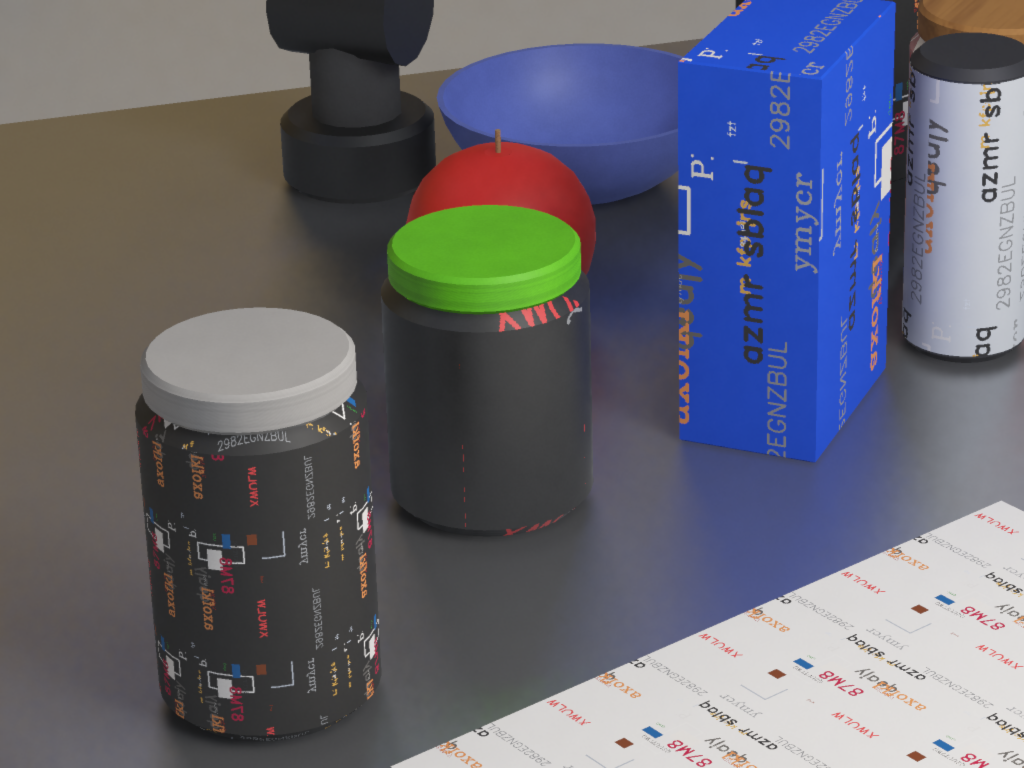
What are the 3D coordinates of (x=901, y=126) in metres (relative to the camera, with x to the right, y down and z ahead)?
(0.189, -0.125, 1.535)

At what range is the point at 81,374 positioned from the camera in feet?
4.513

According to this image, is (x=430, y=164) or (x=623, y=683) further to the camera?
(x=430, y=164)

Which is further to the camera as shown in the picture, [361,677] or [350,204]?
[350,204]

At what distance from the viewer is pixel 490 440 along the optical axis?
120.9 cm

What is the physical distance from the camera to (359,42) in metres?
1.506

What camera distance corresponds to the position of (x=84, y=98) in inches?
136.19

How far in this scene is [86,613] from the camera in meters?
1.189

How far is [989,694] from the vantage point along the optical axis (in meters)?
1.119

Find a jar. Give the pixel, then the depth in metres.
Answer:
(259, 522), 1.061 metres

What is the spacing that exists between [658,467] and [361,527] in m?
0.224

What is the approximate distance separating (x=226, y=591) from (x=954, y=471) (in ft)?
1.119

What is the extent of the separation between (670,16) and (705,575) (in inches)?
98.32

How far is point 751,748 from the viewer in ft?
3.583

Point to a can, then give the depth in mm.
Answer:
(965, 198), 1324 mm

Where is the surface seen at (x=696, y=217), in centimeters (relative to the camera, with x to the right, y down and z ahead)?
(7.3, -6.6, 125.6)

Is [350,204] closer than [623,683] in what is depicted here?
No

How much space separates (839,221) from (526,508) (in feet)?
0.564

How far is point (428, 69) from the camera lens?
3511 millimetres
